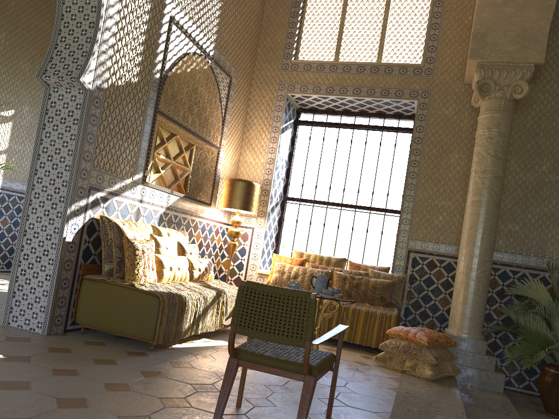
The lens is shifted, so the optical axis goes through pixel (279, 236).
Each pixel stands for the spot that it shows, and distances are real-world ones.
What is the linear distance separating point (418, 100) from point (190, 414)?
7.98 metres

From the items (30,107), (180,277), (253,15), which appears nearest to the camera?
(180,277)

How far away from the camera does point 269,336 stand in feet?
11.9

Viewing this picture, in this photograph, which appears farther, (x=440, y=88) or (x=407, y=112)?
(x=407, y=112)

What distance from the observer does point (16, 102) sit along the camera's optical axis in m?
11.1

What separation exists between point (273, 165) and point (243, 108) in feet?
4.74

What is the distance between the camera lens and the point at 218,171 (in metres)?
9.89

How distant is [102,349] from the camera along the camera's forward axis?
573cm

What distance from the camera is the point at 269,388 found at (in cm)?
522

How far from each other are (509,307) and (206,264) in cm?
526

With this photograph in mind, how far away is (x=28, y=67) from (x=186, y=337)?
8107 millimetres

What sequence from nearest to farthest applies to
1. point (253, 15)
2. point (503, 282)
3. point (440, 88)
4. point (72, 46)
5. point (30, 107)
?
point (72, 46), point (503, 282), point (440, 88), point (253, 15), point (30, 107)

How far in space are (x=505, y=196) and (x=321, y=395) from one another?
237 inches

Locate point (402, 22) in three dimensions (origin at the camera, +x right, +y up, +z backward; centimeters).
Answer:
(263, 457, -1032)

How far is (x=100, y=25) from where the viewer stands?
6.06 m

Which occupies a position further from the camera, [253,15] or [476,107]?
[253,15]

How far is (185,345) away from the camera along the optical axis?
6692 mm

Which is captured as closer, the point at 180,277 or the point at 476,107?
the point at 180,277

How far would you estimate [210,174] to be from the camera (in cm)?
970

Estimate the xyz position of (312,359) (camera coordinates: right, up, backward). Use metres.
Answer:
(0.27, -0.99, -3.88)

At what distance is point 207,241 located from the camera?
9873mm

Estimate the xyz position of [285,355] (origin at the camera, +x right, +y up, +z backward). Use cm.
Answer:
(5, -97, -391)

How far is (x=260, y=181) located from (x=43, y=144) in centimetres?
516
